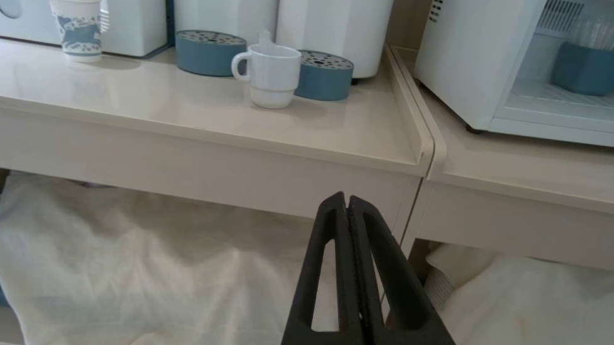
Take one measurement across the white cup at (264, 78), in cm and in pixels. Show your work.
True span ≈ 6.9 cm
Edges: (261, 106), (267, 54)
Apparent span = √((267 - 261)² + (106 - 54)²) = 52 px
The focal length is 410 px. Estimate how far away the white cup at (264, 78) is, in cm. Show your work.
Depth = focal length × true span / apparent span = 410 × 6.9 / 52 = 54.4 cm
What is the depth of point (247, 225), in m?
0.80
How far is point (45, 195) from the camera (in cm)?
80.3
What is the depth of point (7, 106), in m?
0.49
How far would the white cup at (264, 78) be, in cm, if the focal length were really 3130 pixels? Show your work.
Depth = focal length × true span / apparent span = 3130 × 6.9 / 52 = 415.3 cm
